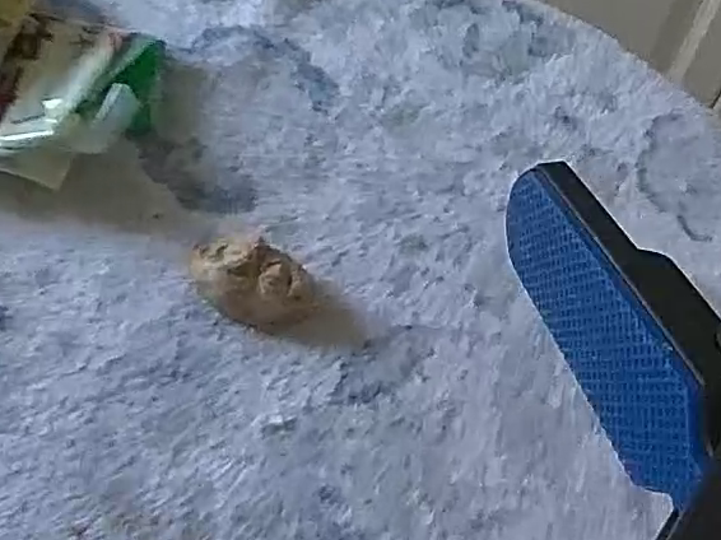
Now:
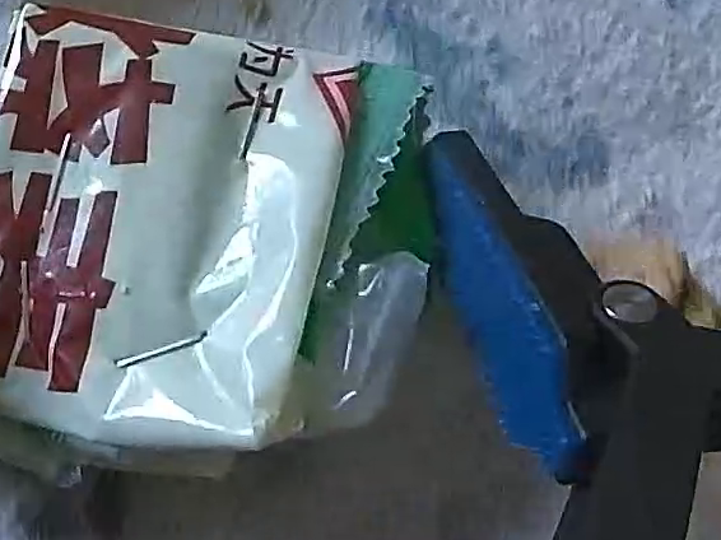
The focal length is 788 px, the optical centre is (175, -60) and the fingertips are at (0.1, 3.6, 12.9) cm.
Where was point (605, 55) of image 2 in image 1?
[262, 141]
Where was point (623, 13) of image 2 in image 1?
[280, 116]
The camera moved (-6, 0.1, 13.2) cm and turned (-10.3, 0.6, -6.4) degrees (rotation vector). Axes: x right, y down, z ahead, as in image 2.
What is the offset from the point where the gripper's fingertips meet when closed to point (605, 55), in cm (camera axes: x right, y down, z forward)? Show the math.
Same point in image 1: (262, 141)
Lens distortion: too large to triangulate
Estimated depth ≈ 13.2 cm
Right of the camera ≈ 8.1 cm
Down from the camera ≈ 2.2 cm
Offset = (right, down, depth) - fingertips = (8.1, 2.2, 13.2) - (0.1, 3.6, 12.9) = (8.0, -1.4, 0.3) cm
Would the fingertips close on that exact spot? no
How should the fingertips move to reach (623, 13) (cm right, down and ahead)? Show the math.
Same point in image 1: (280, 116)
Lens distortion: too large to triangulate
Estimated depth ≈ 13.7 cm
Right of the camera ≈ 8.8 cm
Down from the camera ≈ 1.4 cm
Offset = (right, down, depth) - fingertips = (8.8, 1.4, 13.7) - (0.1, 3.6, 12.9) = (8.7, -2.2, 0.8) cm
Would the fingertips close on that exact spot? no
